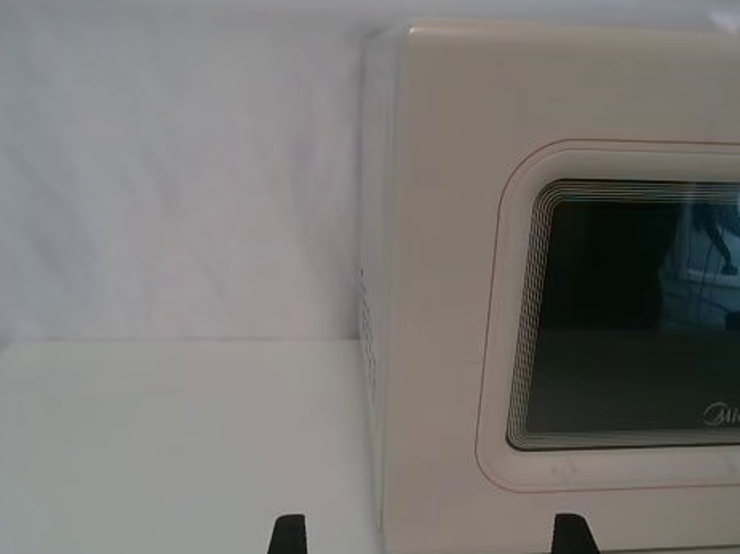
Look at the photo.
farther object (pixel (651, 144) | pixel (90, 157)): pixel (90, 157)
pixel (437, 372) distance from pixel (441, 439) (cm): 3
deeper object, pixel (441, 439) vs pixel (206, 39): pixel (206, 39)
